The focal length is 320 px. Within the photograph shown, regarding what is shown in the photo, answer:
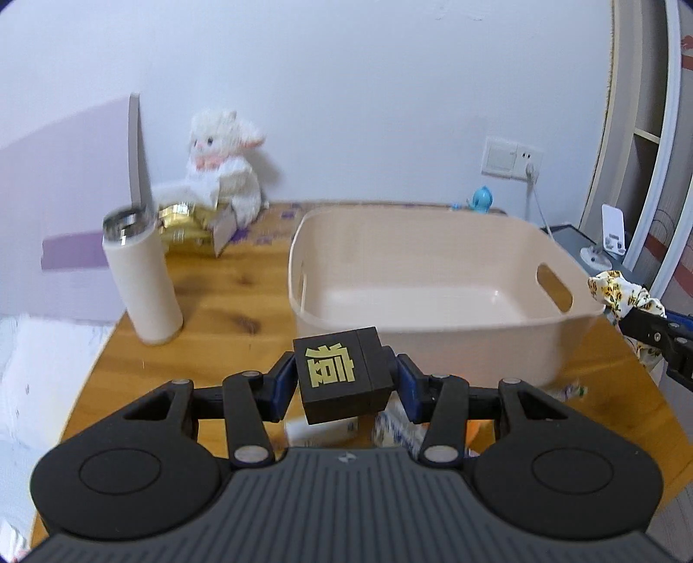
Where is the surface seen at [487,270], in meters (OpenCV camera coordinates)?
(0.193, -0.016, 0.416)

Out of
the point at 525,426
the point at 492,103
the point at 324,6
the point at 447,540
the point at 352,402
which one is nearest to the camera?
the point at 447,540

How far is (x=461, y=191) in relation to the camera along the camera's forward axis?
0.71 m

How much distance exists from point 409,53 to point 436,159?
9.65 inches

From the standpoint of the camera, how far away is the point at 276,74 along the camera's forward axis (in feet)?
1.74

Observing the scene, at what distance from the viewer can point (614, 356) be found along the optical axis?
0.32 meters

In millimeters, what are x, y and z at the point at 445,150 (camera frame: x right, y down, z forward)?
(217, -290, 654)

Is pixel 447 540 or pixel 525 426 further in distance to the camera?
pixel 525 426

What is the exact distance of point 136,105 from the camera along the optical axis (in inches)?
19.83

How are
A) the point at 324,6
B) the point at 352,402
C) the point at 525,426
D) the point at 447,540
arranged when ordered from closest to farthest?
the point at 447,540, the point at 525,426, the point at 352,402, the point at 324,6

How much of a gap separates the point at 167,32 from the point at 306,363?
71.4 cm

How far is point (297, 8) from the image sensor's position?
1.479 feet

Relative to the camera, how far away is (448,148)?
0.65 m

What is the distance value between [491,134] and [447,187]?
17.1 centimetres

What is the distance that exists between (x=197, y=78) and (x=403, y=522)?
0.72 m

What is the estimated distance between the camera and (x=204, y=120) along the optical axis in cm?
48.8

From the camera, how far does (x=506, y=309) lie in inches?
15.81

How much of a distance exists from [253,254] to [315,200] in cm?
25.5

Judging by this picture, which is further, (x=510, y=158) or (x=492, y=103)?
(x=510, y=158)

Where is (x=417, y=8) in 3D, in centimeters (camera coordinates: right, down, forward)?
(14.0, -54.8, 46.3)

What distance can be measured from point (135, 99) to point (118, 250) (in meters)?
0.49

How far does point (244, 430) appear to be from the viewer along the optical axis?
6.9cm

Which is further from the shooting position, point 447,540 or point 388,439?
point 388,439
